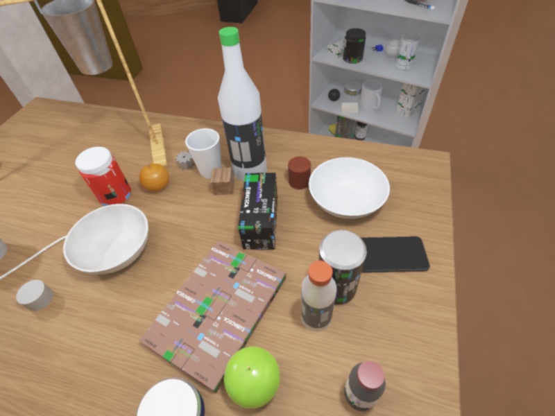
Of the cap seen at <35, 295> and point <488, 296>, the more remote from the camera is point <488, 296>.
Of the gear seen at <184, 161> and the bottle seen at <365, 385>, the more remote from the camera is the gear.
Of point <296, 95> and the bowl seen at <349, 187>, the more remote from the camera is point <296, 95>.
Of point <252, 367> and point <37, 235>, the more remote from the camera is point <37, 235>.
Straight-line distance, the bowl seen at <349, 187> to point <134, 346>: 0.49 m.
